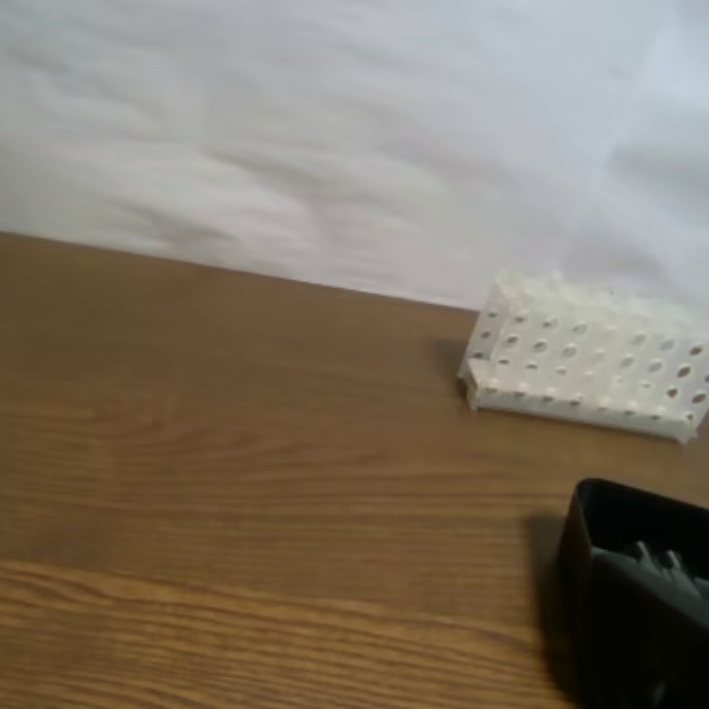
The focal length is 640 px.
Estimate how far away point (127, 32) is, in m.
0.54
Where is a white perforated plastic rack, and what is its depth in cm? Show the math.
Position in the image: (585, 355)
Edges: (591, 422), (611, 294)
Size in pixels = sqrt((611 - 591)^2 + (422 - 294)^2) = 130 px
Physical size ≈ 9.8 cm
Depth = focal length * physical size / size in pixels = 640 * 9.8 / 130 = 48.2 cm
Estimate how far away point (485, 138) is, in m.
0.57
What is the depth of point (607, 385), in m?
0.47
